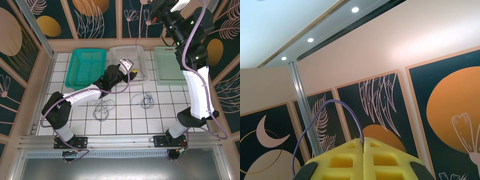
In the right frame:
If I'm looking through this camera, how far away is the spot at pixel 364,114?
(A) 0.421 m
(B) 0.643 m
B
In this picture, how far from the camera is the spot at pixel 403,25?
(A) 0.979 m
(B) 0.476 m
B
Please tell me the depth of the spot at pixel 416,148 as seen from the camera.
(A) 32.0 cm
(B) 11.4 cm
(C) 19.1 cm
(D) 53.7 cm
D
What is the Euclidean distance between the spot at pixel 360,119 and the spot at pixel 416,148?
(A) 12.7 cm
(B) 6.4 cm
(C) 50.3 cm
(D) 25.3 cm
D
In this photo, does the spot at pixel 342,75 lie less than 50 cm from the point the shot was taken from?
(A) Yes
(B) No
B
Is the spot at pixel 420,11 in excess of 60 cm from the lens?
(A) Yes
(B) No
B
